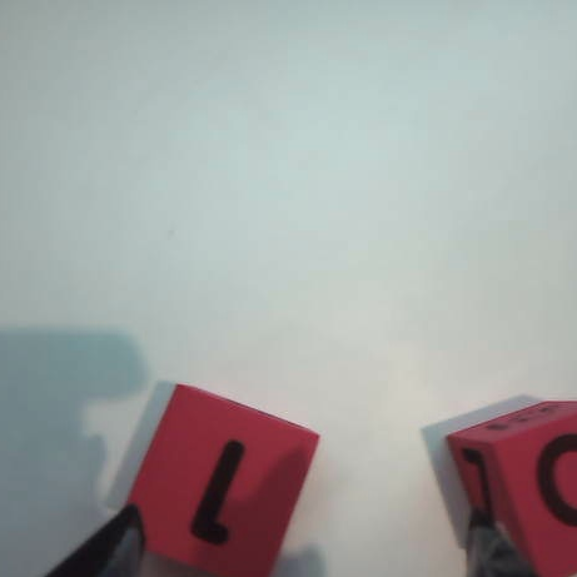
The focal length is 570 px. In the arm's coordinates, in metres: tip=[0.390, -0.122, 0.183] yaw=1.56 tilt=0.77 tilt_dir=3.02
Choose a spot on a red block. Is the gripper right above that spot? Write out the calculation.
Red block: pixel (220, 476)
Where the gripper would land: (296, 490)
Offset right in the image ≈ -0.025 m
Offset up in the image ≈ 0.005 m
Image right, in the arm's axes = (cos(yaw), sin(yaw)) = (cos(1.56), sin(1.56)) = (0.011, 1.000)
Image up, in the arm's axes = (-sin(yaw), cos(yaw)) = (-1.000, 0.011)
Move = offset right × image right + offset up × image up = -0.025 × (0.011, 1.000) + 0.005 × (-1.000, 0.011) = (-0.005, -0.025) m
Goal = tip + move = (0.390, -0.122) + (-0.005, -0.025) = (0.385, -0.147) m
Length of the move = √((-0.005)² + (-0.025)²) = 0.025 m
Lined up (within 0.02 m)? 0.025 ≥ 0.02, so no
